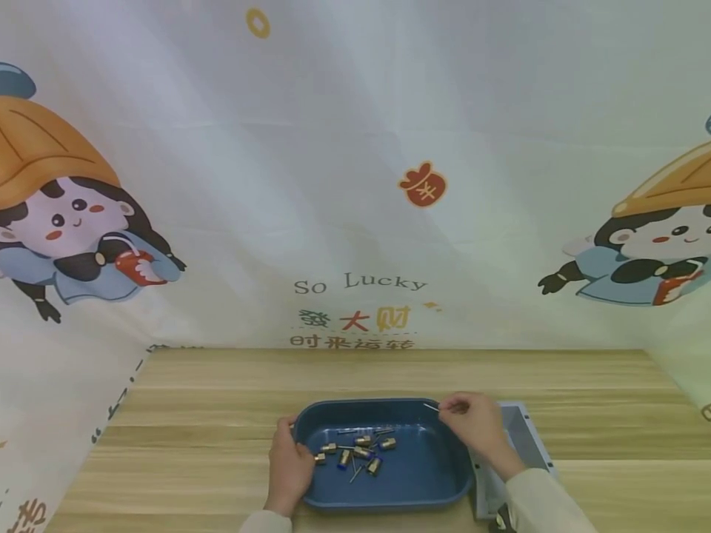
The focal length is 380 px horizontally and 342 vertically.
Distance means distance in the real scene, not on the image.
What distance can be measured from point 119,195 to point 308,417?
0.48 m

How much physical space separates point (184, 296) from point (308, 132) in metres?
0.40

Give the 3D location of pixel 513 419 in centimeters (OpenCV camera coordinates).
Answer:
(24.3, 26.2, 60.0)

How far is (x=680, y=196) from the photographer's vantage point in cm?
47.0

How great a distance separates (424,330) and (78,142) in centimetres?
61.6

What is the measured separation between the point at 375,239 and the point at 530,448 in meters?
0.40

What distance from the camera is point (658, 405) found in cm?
67.7

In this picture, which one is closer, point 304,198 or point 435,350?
point 304,198

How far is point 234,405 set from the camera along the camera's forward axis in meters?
0.66

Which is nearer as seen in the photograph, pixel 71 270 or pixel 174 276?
pixel 71 270

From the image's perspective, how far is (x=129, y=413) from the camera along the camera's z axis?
64.3cm

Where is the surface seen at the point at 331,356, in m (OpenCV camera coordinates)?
(-0.048, 0.202, 0.770)

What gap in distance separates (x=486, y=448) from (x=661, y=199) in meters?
0.39

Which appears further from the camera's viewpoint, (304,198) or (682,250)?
(682,250)

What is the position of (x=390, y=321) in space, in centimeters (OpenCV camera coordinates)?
(6.4, 11.0, 69.4)

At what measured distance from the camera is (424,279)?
2.000 feet

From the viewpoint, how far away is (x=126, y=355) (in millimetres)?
691

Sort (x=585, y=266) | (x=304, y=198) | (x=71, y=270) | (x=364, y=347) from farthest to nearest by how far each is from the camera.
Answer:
(x=364, y=347), (x=585, y=266), (x=71, y=270), (x=304, y=198)

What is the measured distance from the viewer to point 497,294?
0.64 metres

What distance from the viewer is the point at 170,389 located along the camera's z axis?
685mm

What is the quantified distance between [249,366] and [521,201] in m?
0.58

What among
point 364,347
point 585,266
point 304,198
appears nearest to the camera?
point 304,198

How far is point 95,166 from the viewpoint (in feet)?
1.54
